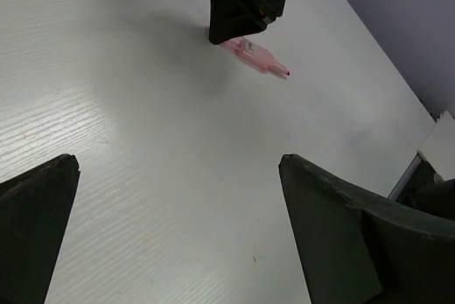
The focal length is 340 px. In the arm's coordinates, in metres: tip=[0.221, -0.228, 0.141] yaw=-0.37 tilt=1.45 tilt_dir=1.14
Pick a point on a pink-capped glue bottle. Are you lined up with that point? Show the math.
Pink-capped glue bottle: at (255, 55)
Spot straight below the gripper: (97, 229)
Error right in the picture ~ 0.166 m
Error up in the picture ~ 0.236 m
Picture right, in the arm's axes = (cos(yaw), sin(yaw)) = (cos(-0.37), sin(-0.37)) = (0.932, -0.362)
Picture up, in the arm's axes = (-sin(yaw), cos(yaw)) = (0.362, 0.932)
Move = error right * picture right + error up * picture up = 0.166 * (0.932, -0.362) + 0.236 * (0.362, 0.932) = (0.240, 0.160) m
Target = tip + move = (0.221, -0.228) + (0.240, 0.160) = (0.461, -0.068) m
Length of the move = sqrt(0.240**2 + 0.160**2) = 0.288 m
Lined up (within 0.02 m)? 0.288 >= 0.02, so no
